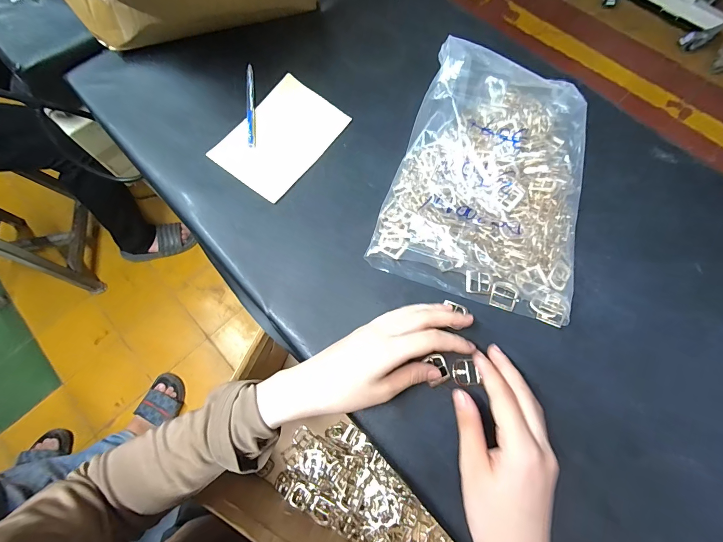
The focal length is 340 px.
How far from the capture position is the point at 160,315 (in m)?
1.033

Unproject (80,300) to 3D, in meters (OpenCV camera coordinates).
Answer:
(-0.825, 0.086, 0.995)

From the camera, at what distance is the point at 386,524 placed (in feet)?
1.391

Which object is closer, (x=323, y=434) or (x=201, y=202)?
(x=201, y=202)

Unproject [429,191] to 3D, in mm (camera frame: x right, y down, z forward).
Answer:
(73, -86, 362)

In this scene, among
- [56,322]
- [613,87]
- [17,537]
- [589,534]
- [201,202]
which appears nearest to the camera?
[17,537]

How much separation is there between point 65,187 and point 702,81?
7.228ft

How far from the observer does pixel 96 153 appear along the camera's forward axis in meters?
0.524

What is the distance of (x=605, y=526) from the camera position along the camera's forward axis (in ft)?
0.918

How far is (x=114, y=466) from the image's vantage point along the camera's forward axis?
0.293m

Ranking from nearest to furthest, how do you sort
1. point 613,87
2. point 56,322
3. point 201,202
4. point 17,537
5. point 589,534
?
point 17,537 < point 589,534 < point 201,202 < point 56,322 < point 613,87

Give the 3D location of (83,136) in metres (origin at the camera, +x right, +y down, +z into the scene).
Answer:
(-0.415, -0.201, 0.500)

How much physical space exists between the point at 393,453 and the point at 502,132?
348mm

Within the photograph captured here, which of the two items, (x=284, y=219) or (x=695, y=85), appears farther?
(x=695, y=85)

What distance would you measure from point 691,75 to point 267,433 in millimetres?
2009

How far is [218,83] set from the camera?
430 mm

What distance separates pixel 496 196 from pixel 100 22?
51.4 centimetres

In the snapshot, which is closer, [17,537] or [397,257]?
[17,537]

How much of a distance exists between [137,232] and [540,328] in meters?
1.045

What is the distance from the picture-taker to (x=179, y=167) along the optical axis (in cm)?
39.8

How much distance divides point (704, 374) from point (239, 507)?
481 millimetres

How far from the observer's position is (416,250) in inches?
14.18

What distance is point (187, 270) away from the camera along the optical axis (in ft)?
3.477
